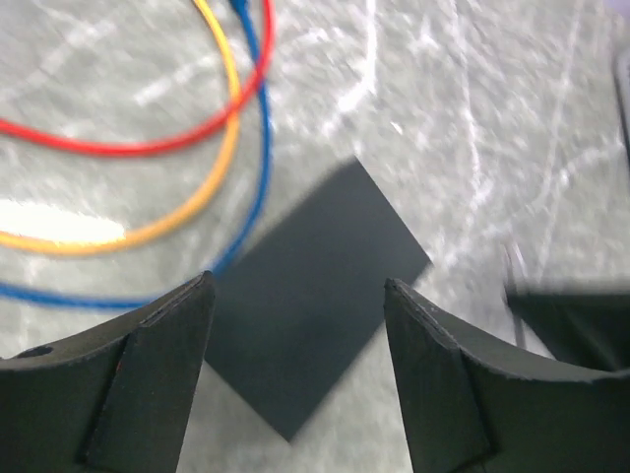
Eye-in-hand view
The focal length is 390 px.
### Report the depth value at the spot at pixel (380, 228).
[A] 10.5 inches
[B] 22.6 inches
A

### Report the depth value at the spot at pixel (272, 340).
[A] 29.9 inches
[B] 55.2 inches
[C] 8.8 inches
[D] 16.2 inches
C

### Report the depth value at the spot at pixel (194, 133).
[A] 18.2 inches
[B] 9.1 inches
[C] 4.5 inches
B

### Report the depth value at the spot at pixel (423, 392).
[A] 3.9 inches
[B] 6.9 inches
A

### Report the depth value at the spot at pixel (236, 168).
[A] 9.9 inches
[B] 5.1 inches
[C] 2.6 inches
[D] 19.2 inches
A

### Report the depth value at the spot at pixel (482, 289).
[A] 21.8 inches
[B] 13.5 inches
B

### How far apart are the spot at pixel (194, 133) and the spot at pixel (380, 228) in real space, point to point?
[A] 3.4 inches
[B] 5.3 inches
B

